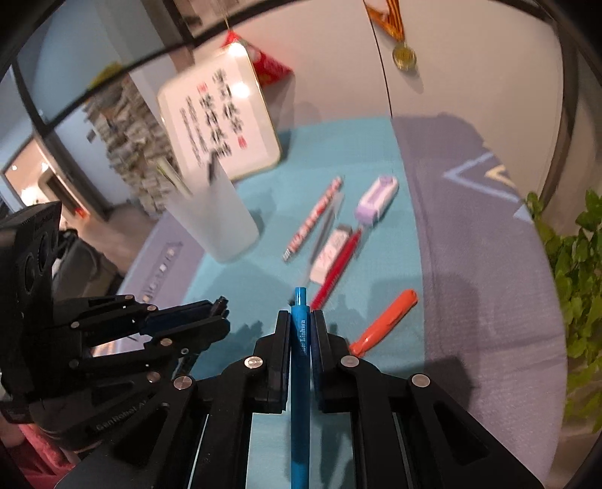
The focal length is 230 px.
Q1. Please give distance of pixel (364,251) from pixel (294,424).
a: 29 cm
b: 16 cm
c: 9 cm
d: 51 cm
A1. b

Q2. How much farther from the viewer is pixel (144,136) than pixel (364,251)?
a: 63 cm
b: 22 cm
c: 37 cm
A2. a

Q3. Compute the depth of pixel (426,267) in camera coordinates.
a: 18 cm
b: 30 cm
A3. a

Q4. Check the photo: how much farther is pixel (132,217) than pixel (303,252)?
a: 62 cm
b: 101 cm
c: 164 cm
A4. c

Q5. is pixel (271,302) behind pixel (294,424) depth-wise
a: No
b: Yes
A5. b

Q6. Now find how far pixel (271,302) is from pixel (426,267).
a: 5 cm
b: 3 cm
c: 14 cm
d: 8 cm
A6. c

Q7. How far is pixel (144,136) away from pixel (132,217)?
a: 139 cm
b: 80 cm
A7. a

